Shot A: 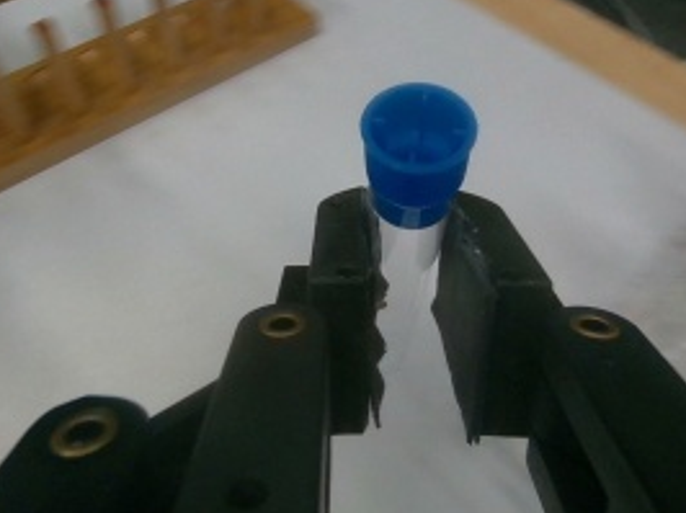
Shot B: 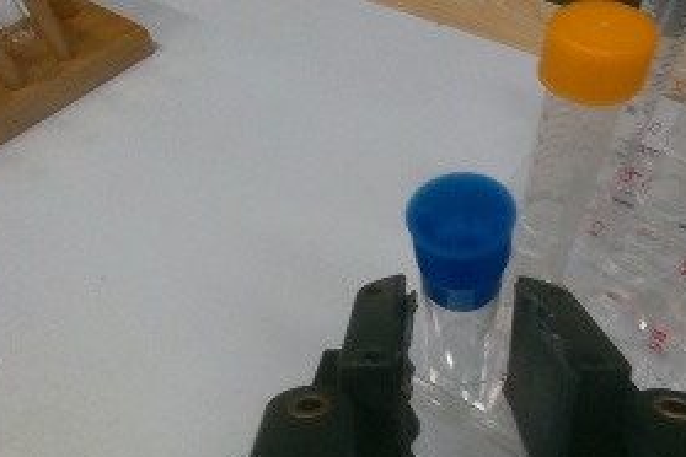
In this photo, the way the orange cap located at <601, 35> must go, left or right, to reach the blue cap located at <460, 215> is left.
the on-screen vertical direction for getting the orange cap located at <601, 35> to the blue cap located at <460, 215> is down
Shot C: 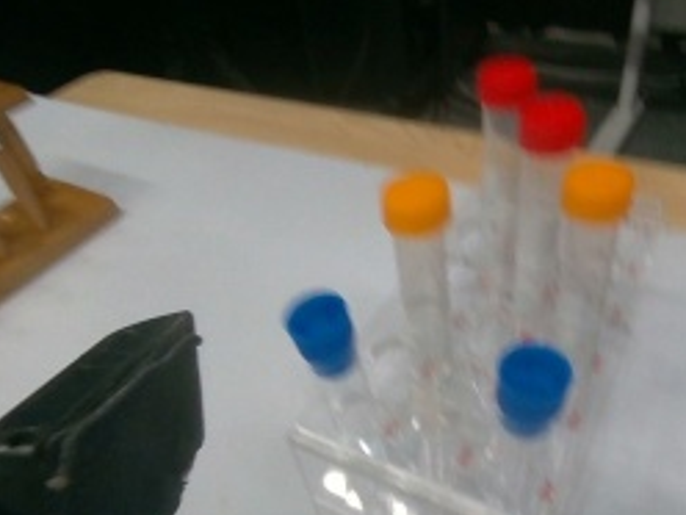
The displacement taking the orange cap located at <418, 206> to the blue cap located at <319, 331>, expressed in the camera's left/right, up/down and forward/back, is 2.5 centimetres left, 3.5 centimetres down and 2.7 centimetres back.
